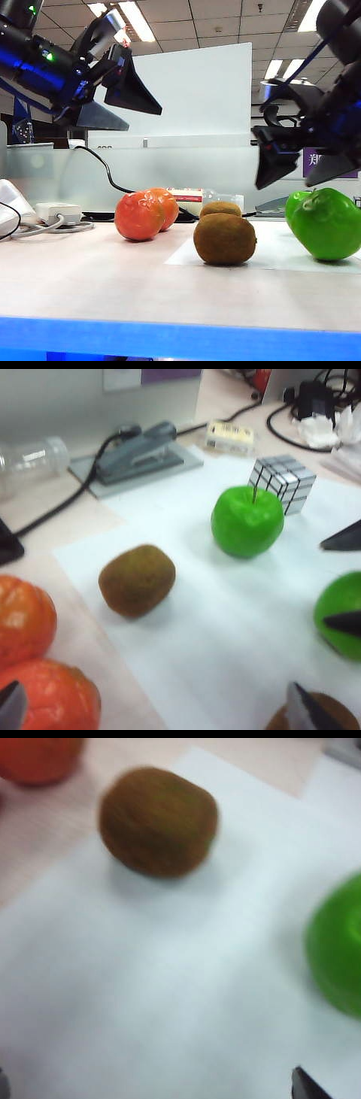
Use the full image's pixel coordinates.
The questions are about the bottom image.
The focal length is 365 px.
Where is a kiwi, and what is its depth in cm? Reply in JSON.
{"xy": [159, 821], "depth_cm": 19.1}
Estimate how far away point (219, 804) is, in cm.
26.0
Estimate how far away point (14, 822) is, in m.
0.250
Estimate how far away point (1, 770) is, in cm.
23.0
